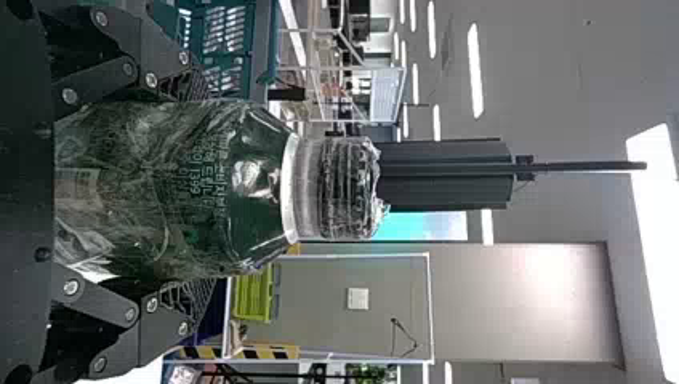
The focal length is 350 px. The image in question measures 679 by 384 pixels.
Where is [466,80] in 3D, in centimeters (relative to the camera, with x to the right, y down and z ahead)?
(172.2, -155.0, 488.9)

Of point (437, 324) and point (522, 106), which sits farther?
point (522, 106)

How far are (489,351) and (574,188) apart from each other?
4.331 ft

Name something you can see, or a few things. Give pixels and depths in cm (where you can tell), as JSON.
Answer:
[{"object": "crate", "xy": [233, 48], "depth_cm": 61.2}, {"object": "clear greenish bottle", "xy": [168, 184]}]

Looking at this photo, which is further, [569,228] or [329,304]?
[569,228]

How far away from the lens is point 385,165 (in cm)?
151.9

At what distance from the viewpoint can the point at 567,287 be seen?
81.68 inches

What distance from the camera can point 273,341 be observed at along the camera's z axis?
2.129 metres

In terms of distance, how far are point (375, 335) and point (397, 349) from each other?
154 mm

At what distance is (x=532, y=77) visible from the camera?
10.266ft

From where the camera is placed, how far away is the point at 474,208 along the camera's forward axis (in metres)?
1.635

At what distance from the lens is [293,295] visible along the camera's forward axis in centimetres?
217.5

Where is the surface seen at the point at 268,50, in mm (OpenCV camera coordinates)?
(-134, -245, 607)

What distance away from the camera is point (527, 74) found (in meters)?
3.198

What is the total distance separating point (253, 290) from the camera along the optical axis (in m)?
1.899

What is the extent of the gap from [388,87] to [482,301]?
141.4 centimetres

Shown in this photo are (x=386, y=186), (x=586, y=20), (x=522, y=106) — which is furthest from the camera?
(x=522, y=106)

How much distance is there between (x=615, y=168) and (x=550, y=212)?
4.610ft
